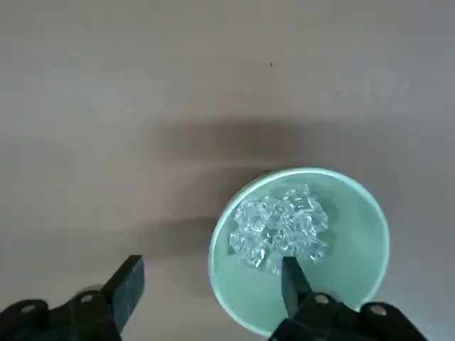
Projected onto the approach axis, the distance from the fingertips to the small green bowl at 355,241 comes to 1.9 in.
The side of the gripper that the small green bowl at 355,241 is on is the right.
